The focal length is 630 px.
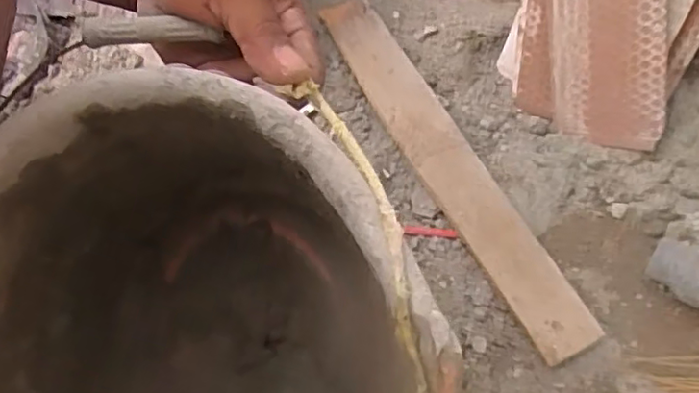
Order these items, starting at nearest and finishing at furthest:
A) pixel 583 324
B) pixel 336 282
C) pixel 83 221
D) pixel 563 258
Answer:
1. pixel 83 221
2. pixel 336 282
3. pixel 583 324
4. pixel 563 258

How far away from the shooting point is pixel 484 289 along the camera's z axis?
601 millimetres

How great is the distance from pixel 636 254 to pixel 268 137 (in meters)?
0.462

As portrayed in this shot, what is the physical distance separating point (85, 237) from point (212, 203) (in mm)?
104

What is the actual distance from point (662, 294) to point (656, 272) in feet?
0.099

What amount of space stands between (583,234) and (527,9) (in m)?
0.240

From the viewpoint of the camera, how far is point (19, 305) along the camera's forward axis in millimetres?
358

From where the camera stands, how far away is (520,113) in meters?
0.706

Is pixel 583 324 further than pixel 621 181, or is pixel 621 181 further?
pixel 621 181

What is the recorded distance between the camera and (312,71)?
30.5cm

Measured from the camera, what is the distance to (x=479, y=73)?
0.730 metres

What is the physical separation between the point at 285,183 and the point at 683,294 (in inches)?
15.67

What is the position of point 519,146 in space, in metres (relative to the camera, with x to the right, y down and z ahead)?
(0.185, -0.055, 0.689)

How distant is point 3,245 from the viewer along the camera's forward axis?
0.332 metres

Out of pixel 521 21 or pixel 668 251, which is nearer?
pixel 668 251

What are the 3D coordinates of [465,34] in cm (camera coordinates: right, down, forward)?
(13.8, -19.3, 73.8)

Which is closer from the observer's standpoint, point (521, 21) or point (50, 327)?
point (50, 327)

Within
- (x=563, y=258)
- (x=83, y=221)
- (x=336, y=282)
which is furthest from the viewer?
(x=563, y=258)

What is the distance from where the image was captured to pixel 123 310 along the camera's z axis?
46.0 cm

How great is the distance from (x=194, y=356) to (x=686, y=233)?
479 mm

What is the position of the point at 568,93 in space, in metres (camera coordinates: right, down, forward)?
(0.228, -0.108, 0.656)

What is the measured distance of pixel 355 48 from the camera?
28.97 inches

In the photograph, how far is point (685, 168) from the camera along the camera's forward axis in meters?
0.640
